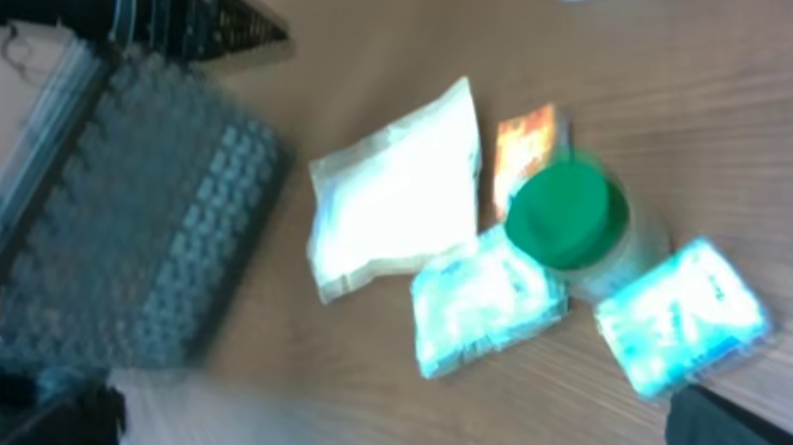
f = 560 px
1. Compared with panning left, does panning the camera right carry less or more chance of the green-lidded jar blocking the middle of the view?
more
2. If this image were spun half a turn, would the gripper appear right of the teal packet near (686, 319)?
yes
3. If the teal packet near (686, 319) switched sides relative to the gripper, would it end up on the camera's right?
no
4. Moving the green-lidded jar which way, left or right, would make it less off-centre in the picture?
left
